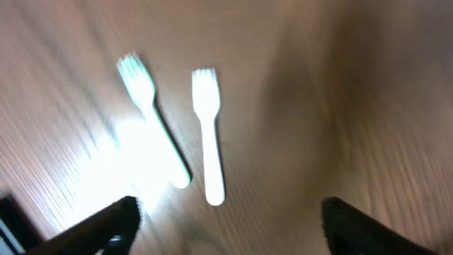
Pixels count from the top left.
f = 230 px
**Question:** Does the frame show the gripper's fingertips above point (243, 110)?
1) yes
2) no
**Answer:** 2)

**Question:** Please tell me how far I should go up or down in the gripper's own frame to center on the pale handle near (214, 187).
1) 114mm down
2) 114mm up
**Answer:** 1)

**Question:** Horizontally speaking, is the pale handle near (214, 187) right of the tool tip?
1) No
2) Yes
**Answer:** 1)

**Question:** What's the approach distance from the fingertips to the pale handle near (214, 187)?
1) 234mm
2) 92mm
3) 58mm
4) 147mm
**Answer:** 4)

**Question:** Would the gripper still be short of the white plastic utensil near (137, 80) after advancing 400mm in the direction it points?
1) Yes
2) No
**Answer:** 2)

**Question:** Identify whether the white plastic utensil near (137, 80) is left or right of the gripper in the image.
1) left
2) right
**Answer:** 1)

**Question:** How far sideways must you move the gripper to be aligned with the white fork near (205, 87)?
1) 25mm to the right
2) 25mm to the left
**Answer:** 2)

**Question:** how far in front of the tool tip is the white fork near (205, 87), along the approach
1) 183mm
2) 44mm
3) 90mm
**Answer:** 1)

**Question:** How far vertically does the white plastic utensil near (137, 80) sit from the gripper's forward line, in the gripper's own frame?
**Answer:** 7mm up.

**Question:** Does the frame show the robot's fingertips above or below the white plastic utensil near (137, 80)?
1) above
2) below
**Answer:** 2)

